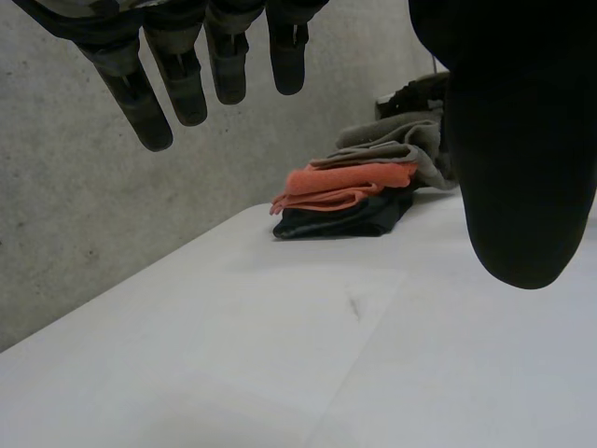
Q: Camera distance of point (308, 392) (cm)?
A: 30.5 cm from the camera.
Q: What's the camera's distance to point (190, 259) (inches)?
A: 28.2 in.
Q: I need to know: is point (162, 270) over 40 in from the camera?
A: no
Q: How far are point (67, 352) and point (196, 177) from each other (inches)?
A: About 18.8 in.
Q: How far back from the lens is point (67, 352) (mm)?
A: 488 mm or so.
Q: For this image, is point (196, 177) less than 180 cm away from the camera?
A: yes
